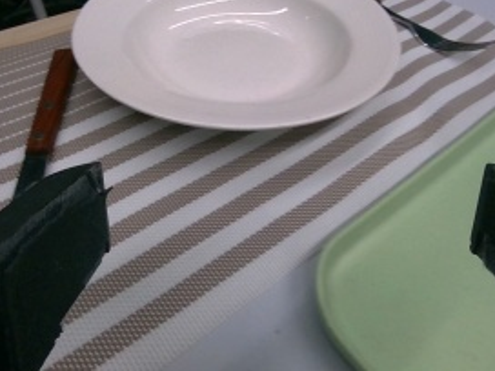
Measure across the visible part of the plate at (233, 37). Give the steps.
Real size ≈ 20.7 cm
Edges: (71, 43), (399, 43)
Size in the image = 399 - 71 = 328 px
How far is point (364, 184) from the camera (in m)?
0.221
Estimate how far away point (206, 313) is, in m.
0.171
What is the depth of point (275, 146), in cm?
23.7
